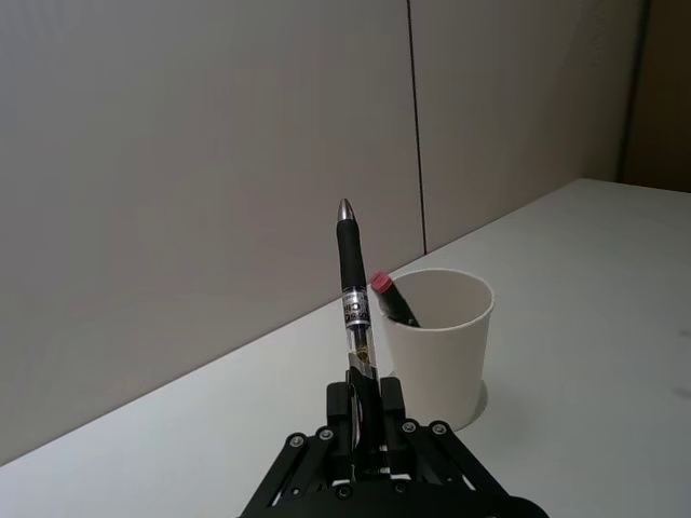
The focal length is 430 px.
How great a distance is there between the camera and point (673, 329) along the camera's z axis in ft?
1.38

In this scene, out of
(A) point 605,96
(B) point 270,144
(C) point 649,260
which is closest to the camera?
(B) point 270,144

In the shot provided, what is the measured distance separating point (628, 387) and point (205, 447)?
14.25 inches

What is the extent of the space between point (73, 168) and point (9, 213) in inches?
2.21

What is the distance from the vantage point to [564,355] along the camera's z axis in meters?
0.40

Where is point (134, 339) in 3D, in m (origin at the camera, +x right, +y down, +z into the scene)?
(-0.204, 0.083, 0.406)

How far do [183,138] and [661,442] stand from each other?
0.46 meters

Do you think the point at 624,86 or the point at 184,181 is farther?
the point at 624,86

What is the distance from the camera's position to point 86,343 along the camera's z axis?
382 mm

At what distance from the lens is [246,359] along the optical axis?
0.46 metres

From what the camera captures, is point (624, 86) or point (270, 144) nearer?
point (270, 144)

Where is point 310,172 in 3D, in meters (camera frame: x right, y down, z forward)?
(-0.041, -0.089, 0.470)

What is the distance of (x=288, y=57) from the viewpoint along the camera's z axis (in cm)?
41.9

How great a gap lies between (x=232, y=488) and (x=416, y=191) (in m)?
0.41

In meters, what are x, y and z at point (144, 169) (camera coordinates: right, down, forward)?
(-0.178, -0.072, 0.370)

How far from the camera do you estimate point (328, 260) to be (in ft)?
1.71

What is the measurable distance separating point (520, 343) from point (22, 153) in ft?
1.51

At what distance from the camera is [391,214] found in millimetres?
559

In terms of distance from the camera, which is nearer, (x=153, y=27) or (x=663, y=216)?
(x=153, y=27)

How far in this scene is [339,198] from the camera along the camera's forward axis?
50.3 cm

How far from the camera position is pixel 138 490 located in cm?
32.4

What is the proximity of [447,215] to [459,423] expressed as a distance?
14.00 inches

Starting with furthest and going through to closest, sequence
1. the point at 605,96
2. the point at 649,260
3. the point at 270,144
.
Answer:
the point at 605,96, the point at 649,260, the point at 270,144
